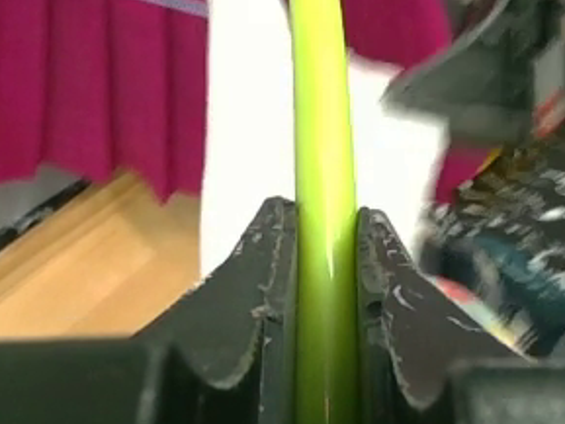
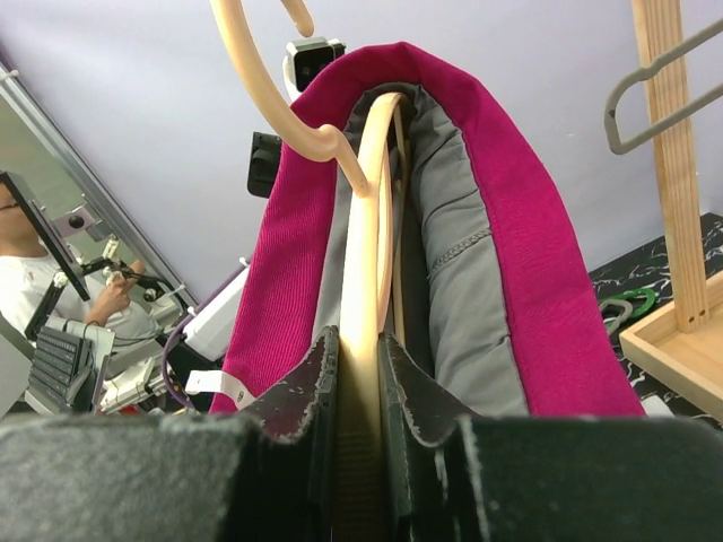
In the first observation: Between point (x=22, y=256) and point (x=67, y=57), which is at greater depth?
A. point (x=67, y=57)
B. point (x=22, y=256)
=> B
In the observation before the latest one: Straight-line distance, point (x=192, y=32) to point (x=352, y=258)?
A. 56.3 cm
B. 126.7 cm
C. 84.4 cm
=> A
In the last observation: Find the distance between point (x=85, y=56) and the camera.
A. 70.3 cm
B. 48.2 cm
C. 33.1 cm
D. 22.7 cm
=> A
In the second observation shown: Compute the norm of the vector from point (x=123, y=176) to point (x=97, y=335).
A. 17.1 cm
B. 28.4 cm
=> B
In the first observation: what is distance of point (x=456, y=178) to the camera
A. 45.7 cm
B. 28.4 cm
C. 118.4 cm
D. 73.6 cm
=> D
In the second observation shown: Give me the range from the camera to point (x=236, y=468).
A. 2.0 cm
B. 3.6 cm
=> B
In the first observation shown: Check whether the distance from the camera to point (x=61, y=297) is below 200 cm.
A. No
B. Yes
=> B
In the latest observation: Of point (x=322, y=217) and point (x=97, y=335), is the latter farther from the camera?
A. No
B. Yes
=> B
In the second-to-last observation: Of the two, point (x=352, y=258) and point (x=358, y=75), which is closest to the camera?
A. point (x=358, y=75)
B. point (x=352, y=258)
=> B
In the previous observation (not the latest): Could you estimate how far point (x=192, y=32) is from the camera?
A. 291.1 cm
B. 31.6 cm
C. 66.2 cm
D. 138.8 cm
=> C
